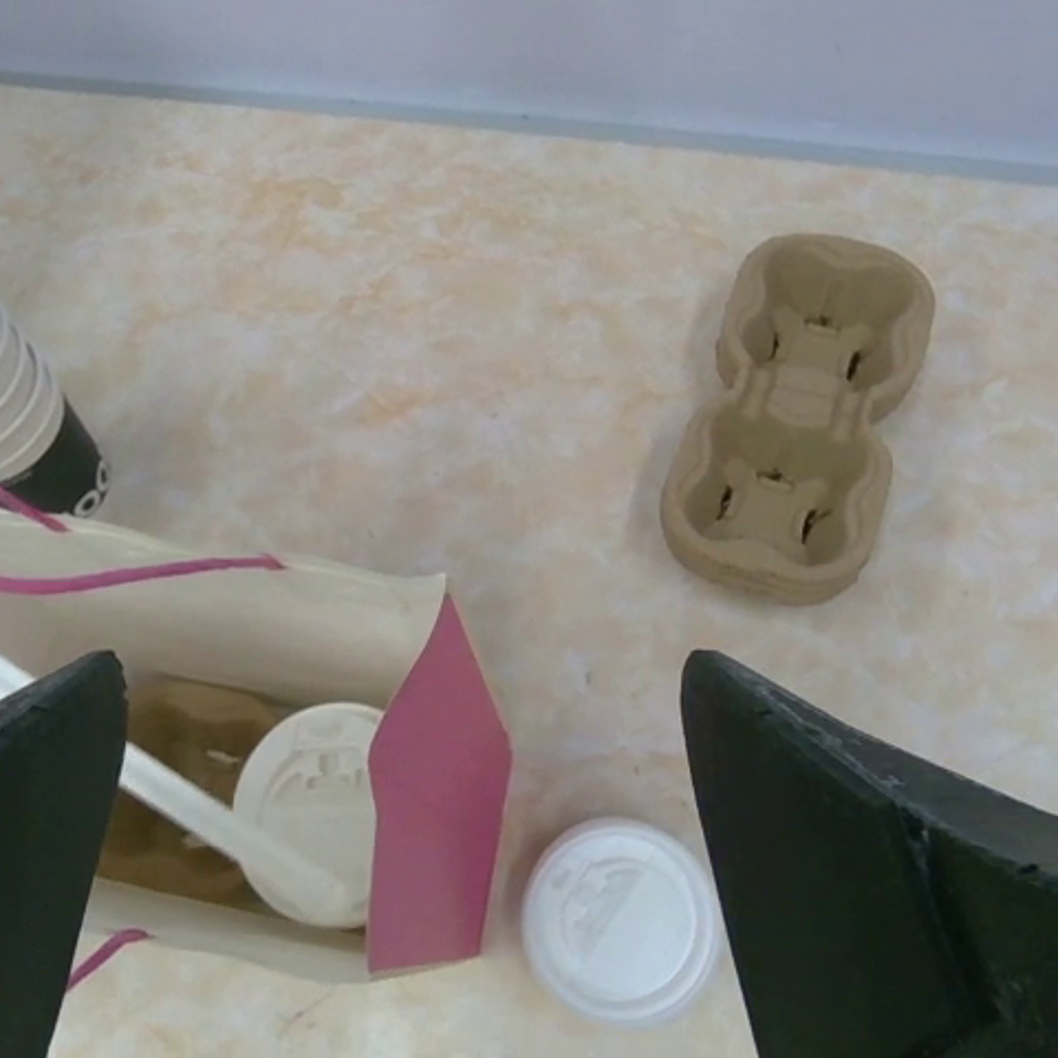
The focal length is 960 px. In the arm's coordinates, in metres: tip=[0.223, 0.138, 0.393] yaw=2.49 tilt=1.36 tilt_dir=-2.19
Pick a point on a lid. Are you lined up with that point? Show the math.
Lid: pixel (618, 893)
Spot straight below the gripper: (519, 917)
Gap right in the picture ≈ 0.048 m
Gap up in the picture ≈ 0.010 m
Picture right, in the arm's axes = (cos(yaw), sin(yaw)) = (cos(2.49), sin(2.49)) = (-0.795, 0.606)
Picture up, in the arm's axes = (-sin(yaw), cos(yaw)) = (-0.606, -0.795)
Move = gap right · picture right + gap up · picture up = 0.048 · (-0.795, 0.606) + 0.010 · (-0.606, -0.795) = (-0.044, 0.021) m
Goal = tip + move = (0.223, 0.138) + (-0.044, 0.021) = (0.179, 0.159) m
Distance to move = √((-0.044)² + 0.021²) = 0.049 m
Lined up (within 0.02 m)? 0.049 ≥ 0.02, so no
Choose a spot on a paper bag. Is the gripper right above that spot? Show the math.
Paper bag: pixel (307, 633)
Spot straight below the gripper: (519, 917)
Gap right in the picture ≈ -0.070 m
Gap up in the picture ≈ 0.087 m
Picture right, in the arm's axes = (cos(yaw), sin(yaw)) = (cos(2.49), sin(2.49)) = (-0.795, 0.606)
Picture up, in the arm's axes = (-sin(yaw), cos(yaw)) = (-0.606, -0.795)
Move = gap right · picture right + gap up · picture up = -0.070 · (-0.795, 0.606) + 0.087 · (-0.606, -0.795) = (0.003, -0.112) m
Goal = tip + move = (0.223, 0.138) + (0.003, -0.112) = (0.226, 0.026) m
Distance to move = √(0.003² + (-0.112)²) = 0.112 m
Lined up (within 0.02 m)? 0.112 ≥ 0.02, so no
